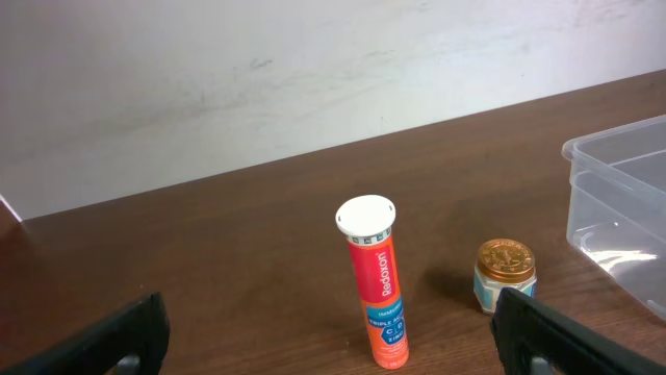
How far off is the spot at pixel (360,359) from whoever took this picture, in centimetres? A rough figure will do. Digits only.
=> 26
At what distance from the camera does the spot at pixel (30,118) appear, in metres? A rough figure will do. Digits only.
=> 0.54
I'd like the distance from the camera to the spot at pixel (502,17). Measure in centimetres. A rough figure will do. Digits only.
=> 55
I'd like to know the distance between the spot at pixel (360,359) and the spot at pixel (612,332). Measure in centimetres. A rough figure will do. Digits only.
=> 18
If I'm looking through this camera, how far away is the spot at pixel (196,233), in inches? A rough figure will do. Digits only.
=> 18
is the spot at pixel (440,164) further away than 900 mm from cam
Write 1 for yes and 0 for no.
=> 0
